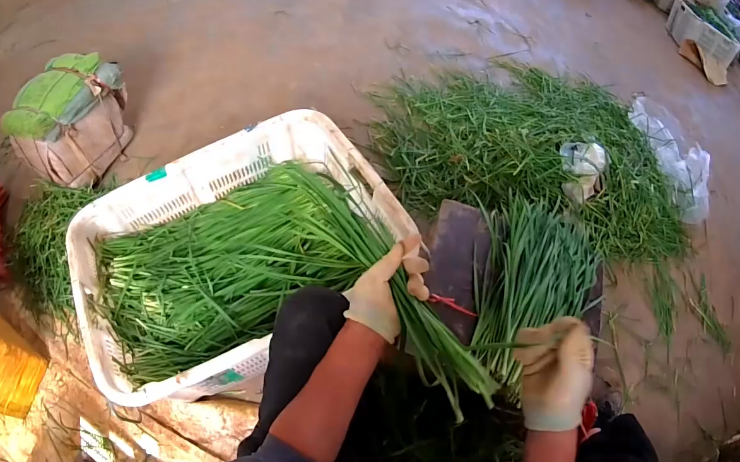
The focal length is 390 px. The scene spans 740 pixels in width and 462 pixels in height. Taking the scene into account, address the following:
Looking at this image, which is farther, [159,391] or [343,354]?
[159,391]

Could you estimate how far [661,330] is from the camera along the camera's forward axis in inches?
38.92

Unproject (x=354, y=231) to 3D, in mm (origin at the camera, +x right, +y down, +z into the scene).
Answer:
(-22, 0, 539)

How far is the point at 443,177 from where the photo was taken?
121.2cm

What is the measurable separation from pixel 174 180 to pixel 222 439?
2.115ft

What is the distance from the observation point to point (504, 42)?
1.68m

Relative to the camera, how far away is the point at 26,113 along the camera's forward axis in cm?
82.9

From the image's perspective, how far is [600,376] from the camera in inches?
36.69

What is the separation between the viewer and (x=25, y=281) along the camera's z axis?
928mm

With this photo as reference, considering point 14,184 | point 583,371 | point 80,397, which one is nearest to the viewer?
point 583,371

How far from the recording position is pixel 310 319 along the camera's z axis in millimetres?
504

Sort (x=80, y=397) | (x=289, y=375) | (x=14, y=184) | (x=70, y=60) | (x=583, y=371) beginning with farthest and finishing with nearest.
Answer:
(x=14, y=184), (x=70, y=60), (x=80, y=397), (x=289, y=375), (x=583, y=371)

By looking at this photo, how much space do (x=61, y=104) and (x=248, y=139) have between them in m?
0.72

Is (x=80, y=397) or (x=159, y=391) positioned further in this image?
(x=80, y=397)

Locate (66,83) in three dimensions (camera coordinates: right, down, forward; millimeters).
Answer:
(-974, -468, 897)

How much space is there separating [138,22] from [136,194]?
5.266 ft

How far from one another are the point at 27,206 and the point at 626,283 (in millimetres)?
2162

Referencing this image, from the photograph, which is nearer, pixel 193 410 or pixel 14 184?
pixel 193 410

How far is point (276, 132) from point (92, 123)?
2.415 feet

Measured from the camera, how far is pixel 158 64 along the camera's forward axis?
146.7cm

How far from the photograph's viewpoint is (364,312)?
1.606 feet

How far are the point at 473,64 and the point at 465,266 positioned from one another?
44.56 inches

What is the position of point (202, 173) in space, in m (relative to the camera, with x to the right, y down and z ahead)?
(-0.392, -0.133, 0.845)
